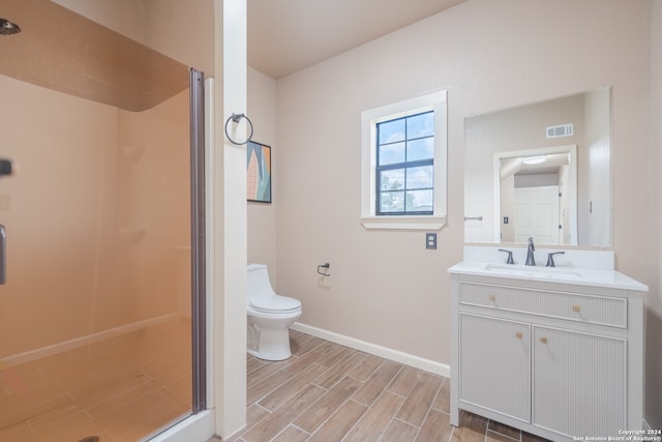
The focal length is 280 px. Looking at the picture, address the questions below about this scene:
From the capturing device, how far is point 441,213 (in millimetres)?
2094

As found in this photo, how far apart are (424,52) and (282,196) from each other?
1.86 meters

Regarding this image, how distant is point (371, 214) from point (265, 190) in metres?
1.20

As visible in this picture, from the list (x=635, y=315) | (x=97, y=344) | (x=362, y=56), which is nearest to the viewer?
(x=635, y=315)

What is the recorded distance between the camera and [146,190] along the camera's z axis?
6.07 ft

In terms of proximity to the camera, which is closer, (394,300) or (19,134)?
(19,134)

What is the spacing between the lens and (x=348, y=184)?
259 centimetres

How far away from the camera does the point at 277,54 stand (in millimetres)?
2643

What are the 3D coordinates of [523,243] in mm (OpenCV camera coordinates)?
(1264, 149, 1839)

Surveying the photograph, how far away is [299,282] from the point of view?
9.62 ft

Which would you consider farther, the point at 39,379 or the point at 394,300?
the point at 394,300

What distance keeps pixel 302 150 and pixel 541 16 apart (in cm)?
206

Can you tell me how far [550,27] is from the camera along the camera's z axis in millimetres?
1733

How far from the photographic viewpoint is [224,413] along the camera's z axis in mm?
1469

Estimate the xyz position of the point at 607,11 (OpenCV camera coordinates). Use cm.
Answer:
(156, -118, 158)

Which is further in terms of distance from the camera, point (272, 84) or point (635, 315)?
point (272, 84)

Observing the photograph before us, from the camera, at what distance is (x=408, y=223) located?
7.39 ft

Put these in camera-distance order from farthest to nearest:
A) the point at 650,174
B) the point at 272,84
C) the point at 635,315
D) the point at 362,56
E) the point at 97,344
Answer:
the point at 272,84 → the point at 362,56 → the point at 97,344 → the point at 650,174 → the point at 635,315

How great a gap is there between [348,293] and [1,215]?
226 centimetres

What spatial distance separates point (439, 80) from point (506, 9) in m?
0.55

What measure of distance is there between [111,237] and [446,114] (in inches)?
98.0

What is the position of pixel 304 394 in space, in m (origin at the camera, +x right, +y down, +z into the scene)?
(-0.17, 1.14, 1.85)

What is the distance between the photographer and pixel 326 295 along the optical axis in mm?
2738
